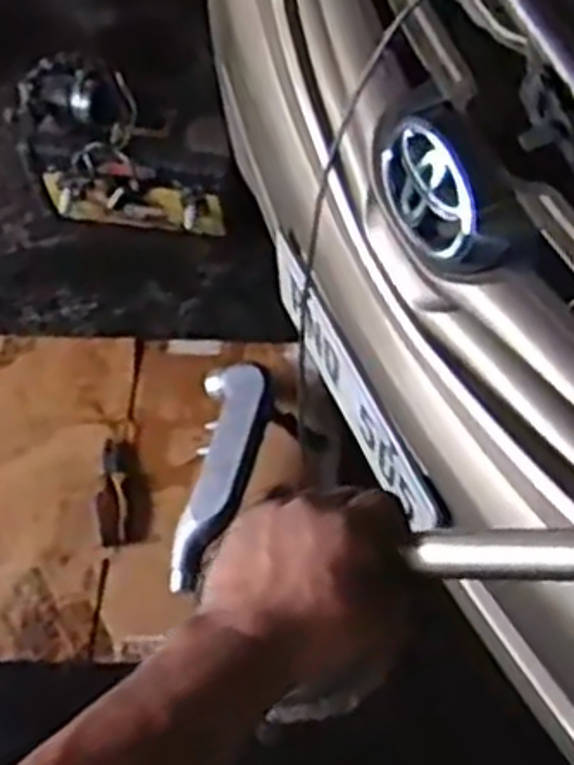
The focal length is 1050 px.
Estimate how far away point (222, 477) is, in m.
1.544
